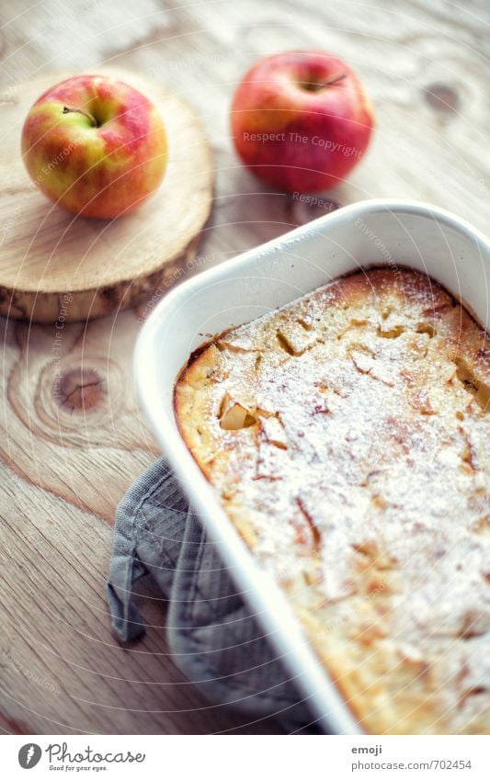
| the red apple @ (94, 145) camera range | 52.7 cm. |
| viewer distance to the gray quilted potholder | 47.7 cm. |
| d(the red apple @ (94, 145), the gray quilted potholder @ (194, 603)) | 22.4 cm. |
| pixel (394, 347) depth | 50.6 cm. |
| pixel (441, 525) distance from viewpoint | 47.0 cm. |
| Euclidean distance pixel (44, 502) to pixel (394, 347) | 18.0 cm. |
| depth to pixel (275, 550) | 46.2 cm. |
